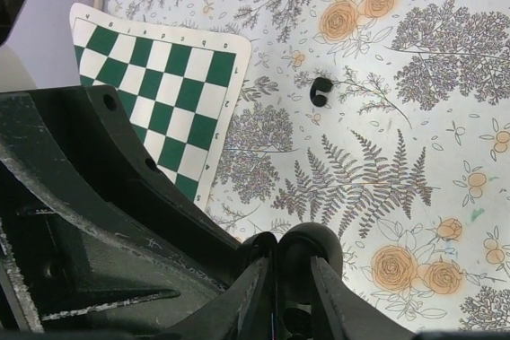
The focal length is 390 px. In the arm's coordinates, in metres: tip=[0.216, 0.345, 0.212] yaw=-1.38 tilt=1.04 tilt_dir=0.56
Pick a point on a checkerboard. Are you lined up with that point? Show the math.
Checkerboard: at (171, 67)
Going straight down, the gripper lands at: (419, 253)
Offset right in the picture ≈ -0.289 m
Offset up in the picture ≈ 0.226 m
Picture right, in the arm's axes = (cos(yaw), sin(yaw)) = (cos(-1.38), sin(-1.38)) = (0.190, -0.982)
Picture up, in the arm's axes = (-sin(yaw), cos(yaw)) = (0.982, 0.190)
Move = offset right × picture right + offset up × picture up = -0.289 × (0.190, -0.982) + 0.226 × (0.982, 0.190) = (0.167, 0.327) m
Target = tip + move = (0.216, 0.345) + (0.167, 0.327) = (0.383, 0.672) m
Length of the move = √(0.167² + 0.327²) = 0.367 m
Lined up (within 0.02 m)? 0.367 ≥ 0.02, so no
